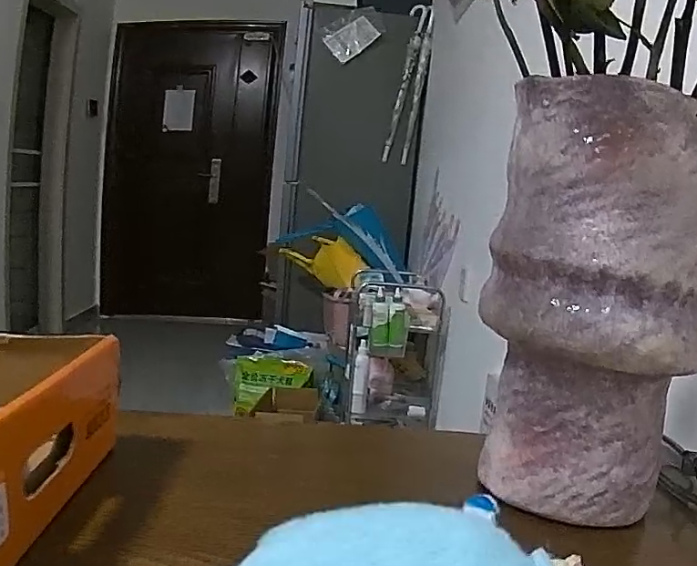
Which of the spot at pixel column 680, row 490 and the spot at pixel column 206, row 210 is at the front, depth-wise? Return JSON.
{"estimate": "spot at pixel column 680, row 490"}

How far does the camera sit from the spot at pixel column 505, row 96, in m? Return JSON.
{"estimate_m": 1.52}

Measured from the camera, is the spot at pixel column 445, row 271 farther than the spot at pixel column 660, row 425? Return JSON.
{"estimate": true}

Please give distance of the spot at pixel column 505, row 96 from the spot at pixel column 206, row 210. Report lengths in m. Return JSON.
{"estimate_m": 3.40}

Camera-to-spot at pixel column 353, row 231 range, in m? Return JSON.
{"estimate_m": 2.45}

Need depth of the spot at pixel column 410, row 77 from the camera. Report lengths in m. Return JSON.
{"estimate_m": 2.86}

